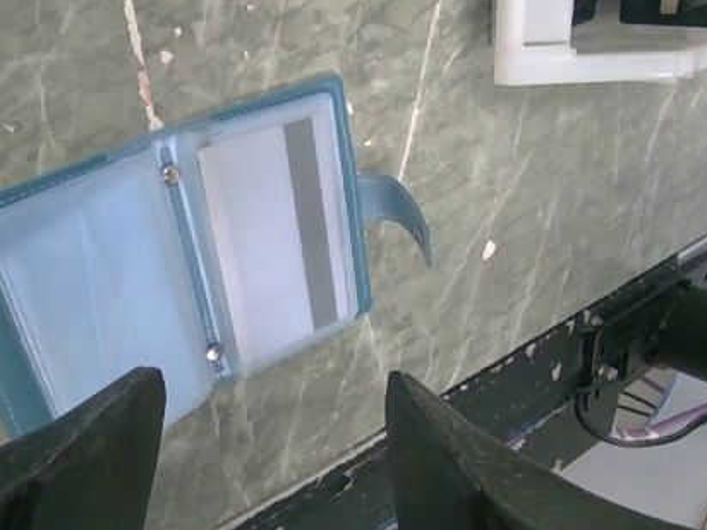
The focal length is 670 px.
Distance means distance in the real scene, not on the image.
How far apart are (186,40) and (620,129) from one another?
11.23 inches

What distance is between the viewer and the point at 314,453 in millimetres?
315

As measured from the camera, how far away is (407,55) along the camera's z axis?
284 millimetres

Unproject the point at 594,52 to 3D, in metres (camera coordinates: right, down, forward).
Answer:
(0.094, -0.083, 0.277)

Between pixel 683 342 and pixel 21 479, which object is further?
pixel 683 342

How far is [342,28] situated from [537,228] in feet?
0.584

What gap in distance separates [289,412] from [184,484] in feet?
0.181

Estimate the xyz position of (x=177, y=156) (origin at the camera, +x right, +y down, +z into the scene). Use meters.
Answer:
(-0.058, -0.036, 0.220)

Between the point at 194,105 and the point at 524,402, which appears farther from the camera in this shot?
the point at 524,402

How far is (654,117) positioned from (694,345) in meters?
0.159

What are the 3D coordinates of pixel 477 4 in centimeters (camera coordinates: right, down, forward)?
(5.4, -11.3, 30.4)

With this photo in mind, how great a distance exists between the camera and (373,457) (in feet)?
1.127

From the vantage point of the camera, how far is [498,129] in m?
0.337

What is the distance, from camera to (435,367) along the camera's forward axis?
357 millimetres

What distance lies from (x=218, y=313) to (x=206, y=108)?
0.237 ft

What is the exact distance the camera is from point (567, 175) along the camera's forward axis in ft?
1.273

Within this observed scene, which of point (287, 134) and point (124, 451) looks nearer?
point (124, 451)

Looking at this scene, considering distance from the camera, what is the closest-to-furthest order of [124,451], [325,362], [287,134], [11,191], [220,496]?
[124,451] → [11,191] → [287,134] → [220,496] → [325,362]

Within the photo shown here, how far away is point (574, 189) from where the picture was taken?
1.300 ft

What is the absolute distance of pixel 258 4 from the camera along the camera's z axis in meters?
0.233

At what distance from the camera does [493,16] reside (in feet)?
1.019

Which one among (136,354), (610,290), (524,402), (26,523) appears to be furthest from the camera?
(610,290)

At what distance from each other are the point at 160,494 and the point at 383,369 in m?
0.122
